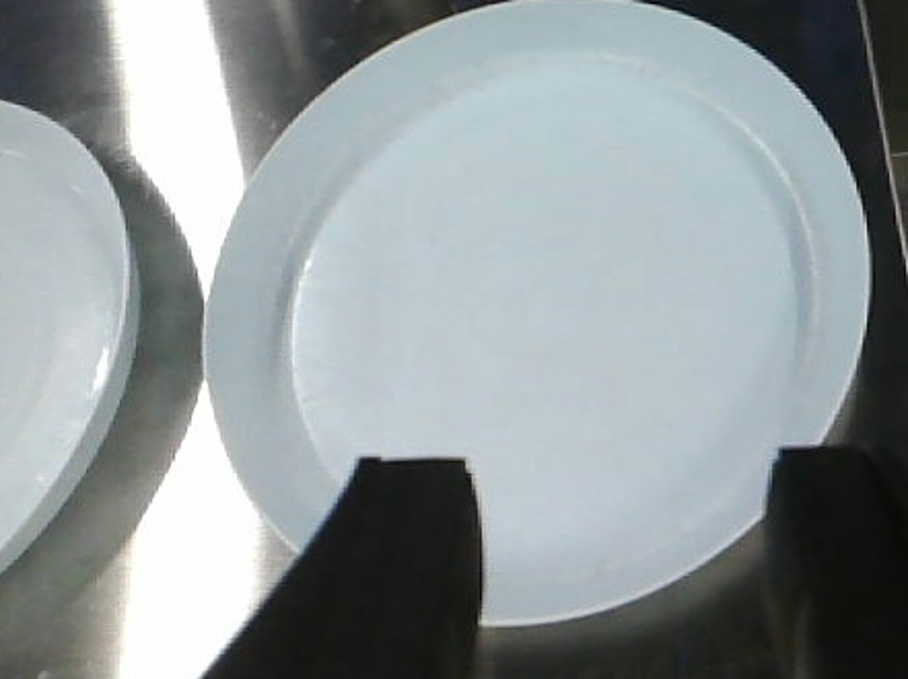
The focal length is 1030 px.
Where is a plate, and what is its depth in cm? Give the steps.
Location: (554, 249)
Opposite edges: (250, 187), (833, 416)
Span in the image = sqrt((833 - 250)^2 + (416 - 187)^2) = 626 px
True span ≈ 18.0 cm
Depth = focal length * true span / span in the image = 1030 * 18.0 / 626 = 29.6 cm
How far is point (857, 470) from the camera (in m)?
0.102
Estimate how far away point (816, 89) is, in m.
0.314
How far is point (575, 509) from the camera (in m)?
0.260
